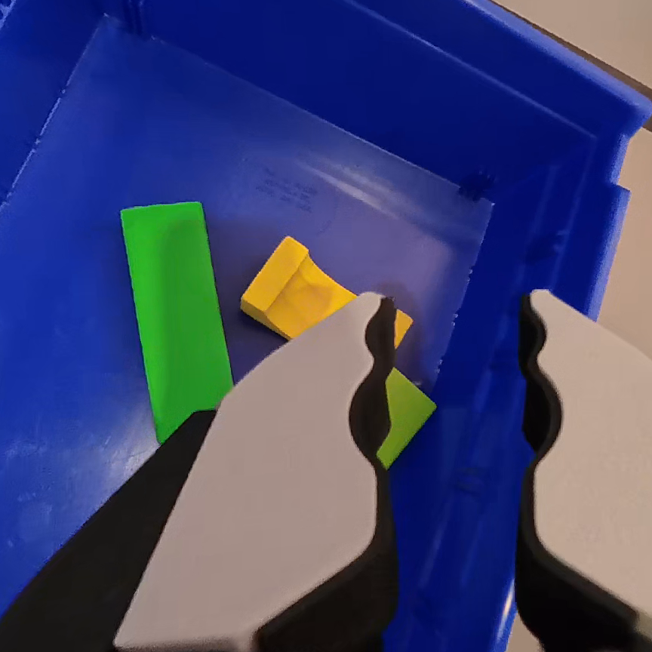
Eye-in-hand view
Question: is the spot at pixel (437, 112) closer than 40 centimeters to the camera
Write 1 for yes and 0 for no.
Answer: 1

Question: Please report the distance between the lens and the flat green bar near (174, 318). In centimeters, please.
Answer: 25.0

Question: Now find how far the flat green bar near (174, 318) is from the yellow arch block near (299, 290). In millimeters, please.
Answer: 48

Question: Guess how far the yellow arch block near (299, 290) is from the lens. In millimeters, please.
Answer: 256

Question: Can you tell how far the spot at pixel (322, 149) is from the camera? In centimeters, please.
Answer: 28.2

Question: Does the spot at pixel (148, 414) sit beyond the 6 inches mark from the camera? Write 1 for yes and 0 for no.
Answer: 1

